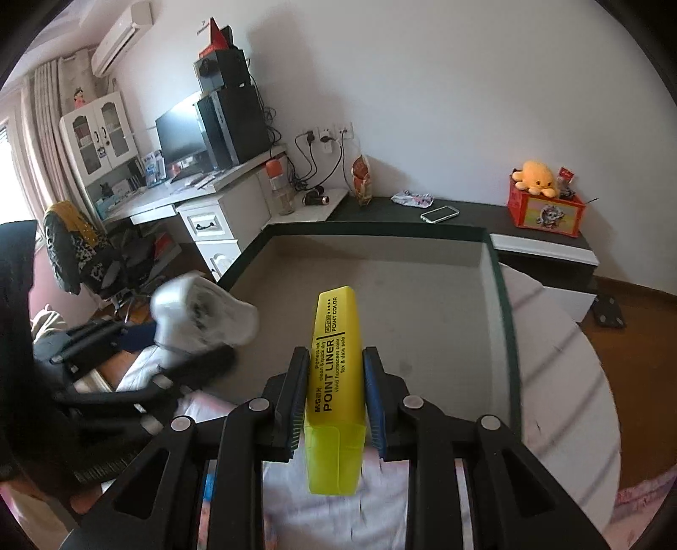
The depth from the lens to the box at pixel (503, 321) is 173 millimeters.
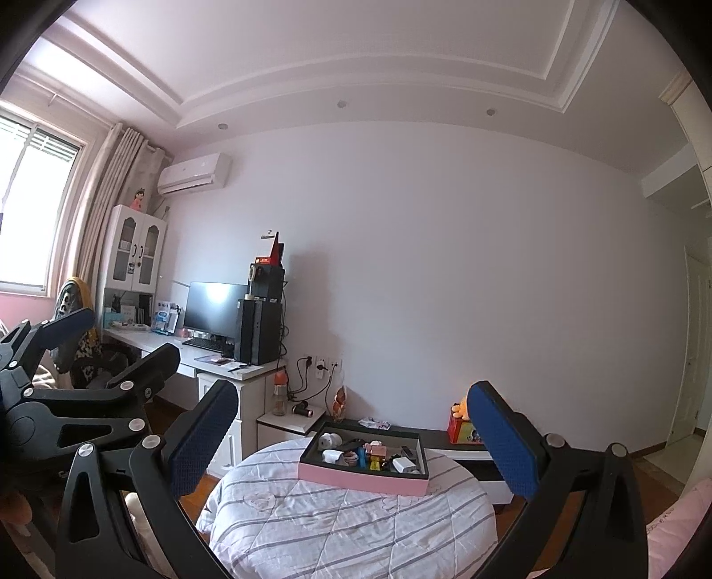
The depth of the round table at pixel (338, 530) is 349 millimeters.
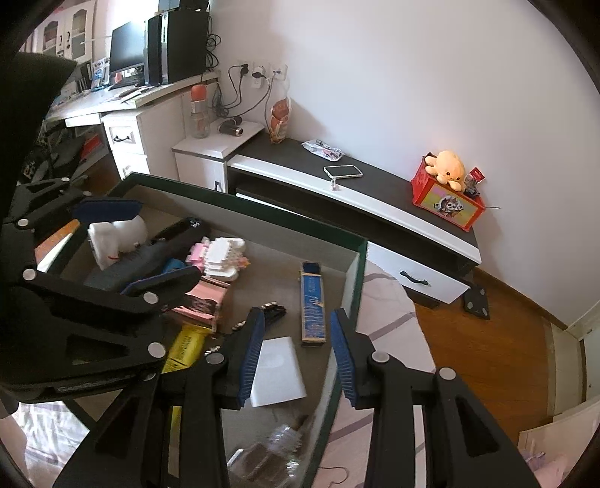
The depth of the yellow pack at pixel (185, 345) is 159 millimeters.
